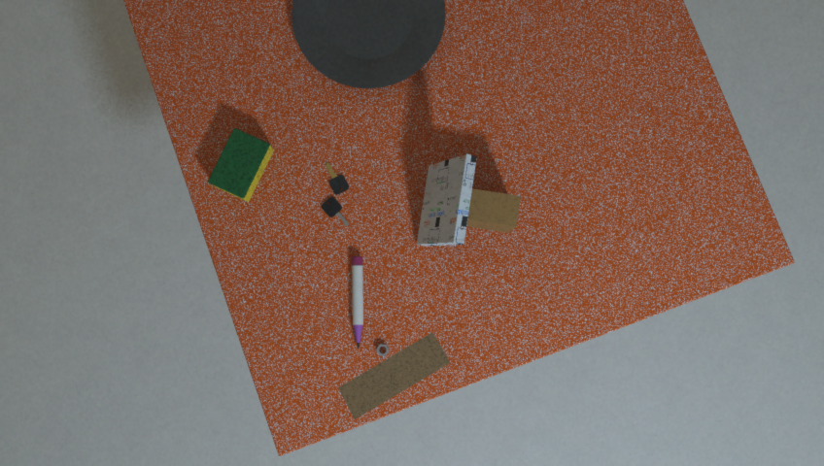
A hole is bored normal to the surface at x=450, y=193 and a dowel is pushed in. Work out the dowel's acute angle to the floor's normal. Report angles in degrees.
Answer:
67°
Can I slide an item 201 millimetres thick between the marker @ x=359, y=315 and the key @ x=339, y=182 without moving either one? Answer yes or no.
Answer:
No
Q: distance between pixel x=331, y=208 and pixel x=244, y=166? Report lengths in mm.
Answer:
137 millimetres
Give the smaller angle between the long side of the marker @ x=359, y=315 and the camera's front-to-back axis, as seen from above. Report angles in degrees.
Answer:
0°
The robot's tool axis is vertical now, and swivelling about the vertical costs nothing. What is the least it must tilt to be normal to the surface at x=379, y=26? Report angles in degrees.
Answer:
0°
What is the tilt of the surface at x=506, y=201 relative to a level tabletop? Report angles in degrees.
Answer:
0°
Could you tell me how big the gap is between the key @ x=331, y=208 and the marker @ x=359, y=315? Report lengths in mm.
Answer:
46 millimetres
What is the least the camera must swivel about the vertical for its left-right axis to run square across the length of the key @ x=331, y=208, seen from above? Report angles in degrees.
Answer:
41°
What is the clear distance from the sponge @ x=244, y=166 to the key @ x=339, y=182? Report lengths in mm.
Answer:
80 millimetres
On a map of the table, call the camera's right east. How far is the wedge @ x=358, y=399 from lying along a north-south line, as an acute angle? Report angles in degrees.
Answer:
61°
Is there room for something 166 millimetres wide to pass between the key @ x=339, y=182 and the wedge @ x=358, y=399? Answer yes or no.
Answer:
Yes
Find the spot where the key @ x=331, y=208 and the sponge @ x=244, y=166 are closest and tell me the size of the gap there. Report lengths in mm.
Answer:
99 millimetres
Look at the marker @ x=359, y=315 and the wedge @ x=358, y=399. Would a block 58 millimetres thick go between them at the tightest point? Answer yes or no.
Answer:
No
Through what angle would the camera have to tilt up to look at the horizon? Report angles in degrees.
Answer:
84°
